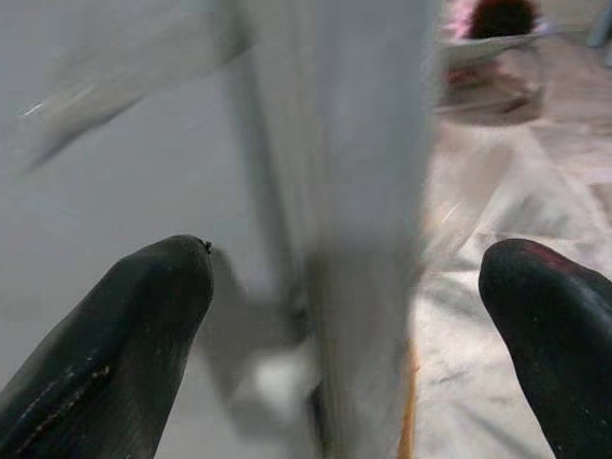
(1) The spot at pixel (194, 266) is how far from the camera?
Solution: 91 millimeters or so.
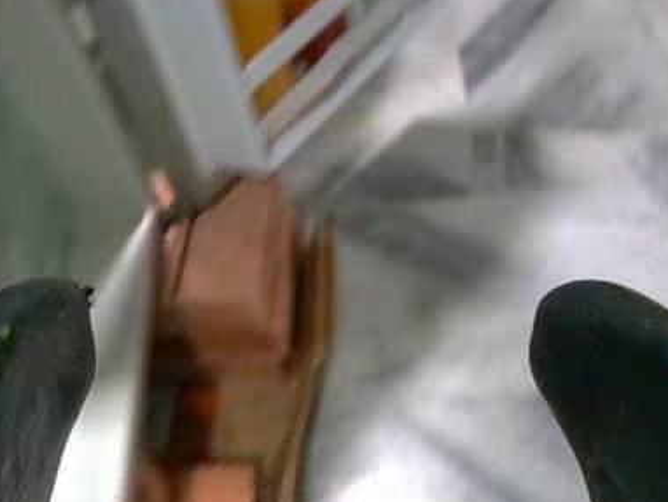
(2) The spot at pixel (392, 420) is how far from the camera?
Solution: 828 millimeters or so.
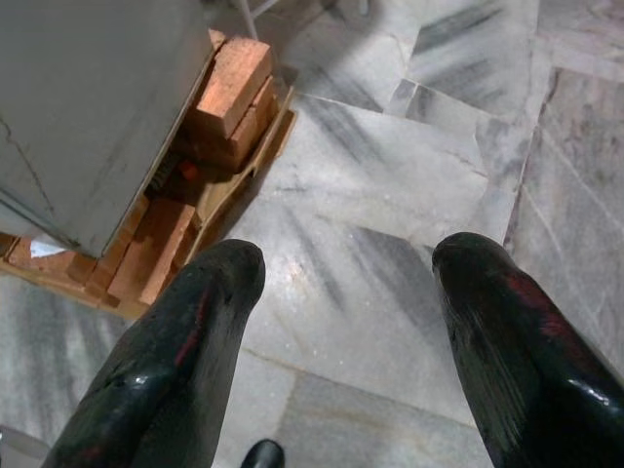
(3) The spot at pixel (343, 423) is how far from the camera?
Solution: 677 millimeters or so.
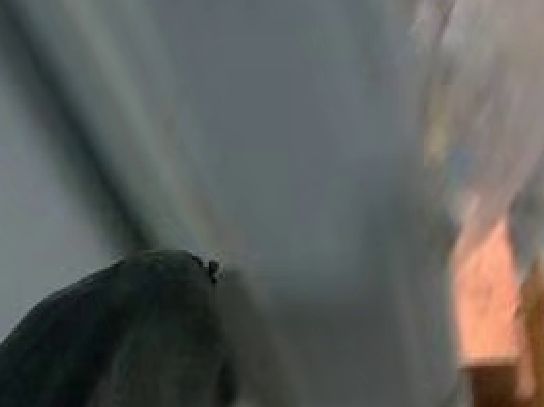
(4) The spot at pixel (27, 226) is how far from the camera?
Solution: 102 millimeters or so.
